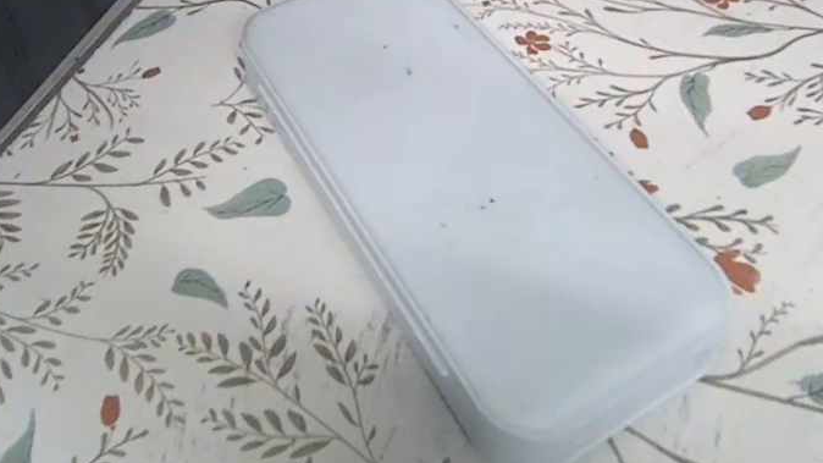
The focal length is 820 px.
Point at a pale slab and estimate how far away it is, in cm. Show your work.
Location: (476, 207)
Edges: (366, 270), (585, 130)
Apparent size = √((585 − 366)² + (270 − 130)²) = 260 px
True size ≈ 9.1 cm
Depth = focal length × true size / apparent size = 820 × 9.1 / 260 = 28.7 cm
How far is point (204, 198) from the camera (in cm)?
32.0
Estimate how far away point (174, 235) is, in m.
0.308
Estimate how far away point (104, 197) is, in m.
0.322
